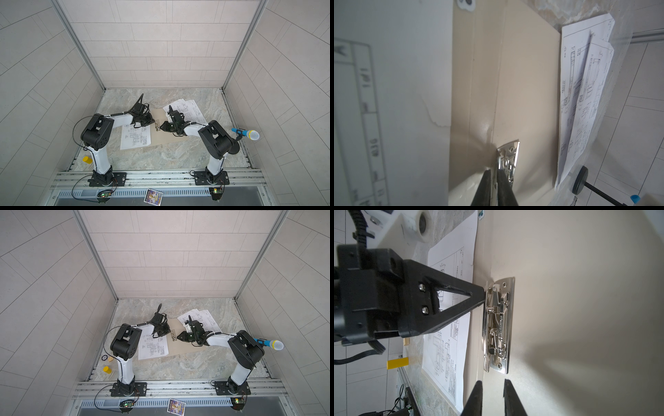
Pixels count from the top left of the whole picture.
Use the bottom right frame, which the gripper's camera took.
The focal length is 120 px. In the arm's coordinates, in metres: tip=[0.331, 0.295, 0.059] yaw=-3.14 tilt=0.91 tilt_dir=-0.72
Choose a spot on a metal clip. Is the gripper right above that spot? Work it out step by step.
Metal clip: at (500, 325)
Where the gripper would land: (519, 369)
Error right in the picture ≈ -0.023 m
Error up in the picture ≈ 0.045 m
Picture right, in the arm's axes = (cos(yaw), sin(yaw)) = (cos(-3.14), sin(-3.14)) = (-1.000, -0.002)
Picture up, in the arm's axes = (-sin(yaw), cos(yaw)) = (0.002, -1.000)
Move = error right × picture right + error up × picture up = -0.023 × (-1.000, -0.002) + 0.045 × (0.002, -1.000) = (0.023, -0.045) m
New position = tip + move = (0.331, 0.295) + (0.023, -0.045) = (0.354, 0.250) m
Distance to move = √(0.023² + (-0.045)²) = 0.051 m
Lined up (within 0.02 m)? 0.051 ≥ 0.02, so no
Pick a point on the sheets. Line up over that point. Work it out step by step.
Sheets: at (444, 361)
Where the gripper would land: (519, 369)
Error right in the picture ≈ -0.178 m
Error up in the picture ≈ -0.024 m, ignoring height (the point only appears above the landing spot because of the viewpoint)
Picture right, in the arm's axes = (cos(yaw), sin(yaw)) = (cos(-3.14), sin(-3.14)) = (-1.000, -0.002)
Picture up, in the arm's axes = (-sin(yaw), cos(yaw)) = (0.002, -1.000)
Move = error right × picture right + error up × picture up = -0.178 × (-1.000, -0.002) + (-0.024) × (0.002, -1.000) = (0.178, 0.024) m
New position = tip + move = (0.331, 0.295) + (0.178, 0.024) = (0.509, 0.319) m
Distance to move = √(0.178² + 0.024²) = 0.180 m
Lined up before the move (within 0.02 m)? 0.180 ≥ 0.02, so no
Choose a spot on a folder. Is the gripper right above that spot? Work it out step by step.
Folder: at (583, 299)
Where the gripper would land: (519, 369)
Error right in the picture ≈ 0.059 m
Error up in the picture ≈ 0.063 m
Picture right, in the arm's axes = (cos(yaw), sin(yaw)) = (cos(-3.14), sin(-3.14)) = (-1.000, -0.002)
Picture up, in the arm's axes = (-sin(yaw), cos(yaw)) = (0.002, -1.000)
Move = error right × picture right + error up × picture up = 0.059 × (-1.000, -0.002) + 0.063 × (0.002, -1.000) = (-0.059, -0.063) m
New position = tip + move = (0.331, 0.295) + (-0.059, -0.063) = (0.272, 0.232) m
Distance to move = √((-0.059)² + (-0.063)²) = 0.086 m
Lined up (within 0.02 m)? 0.086 ≥ 0.02, so no
